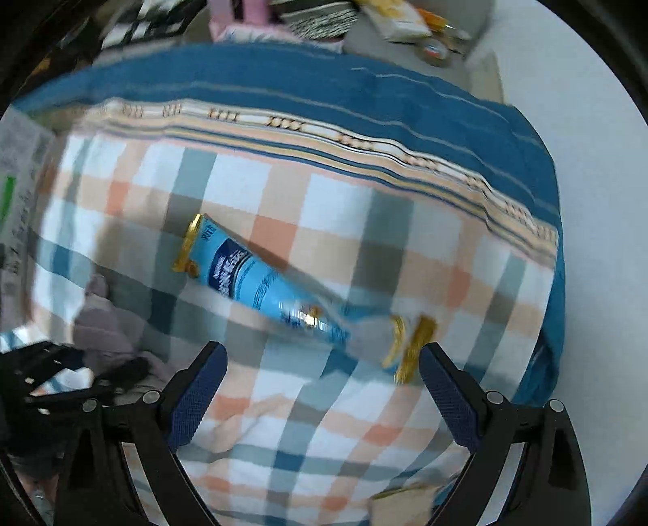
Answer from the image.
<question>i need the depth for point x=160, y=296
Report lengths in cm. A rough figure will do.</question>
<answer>16 cm</answer>
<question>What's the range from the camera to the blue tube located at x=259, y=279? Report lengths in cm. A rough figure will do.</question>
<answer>14 cm</answer>
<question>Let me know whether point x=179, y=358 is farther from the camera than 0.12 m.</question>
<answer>Yes</answer>
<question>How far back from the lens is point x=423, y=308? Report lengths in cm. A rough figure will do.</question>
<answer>16 cm</answer>
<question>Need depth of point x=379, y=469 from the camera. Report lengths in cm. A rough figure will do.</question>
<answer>20 cm</answer>
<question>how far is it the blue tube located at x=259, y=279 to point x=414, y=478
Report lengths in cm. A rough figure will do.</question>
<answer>29 cm</answer>
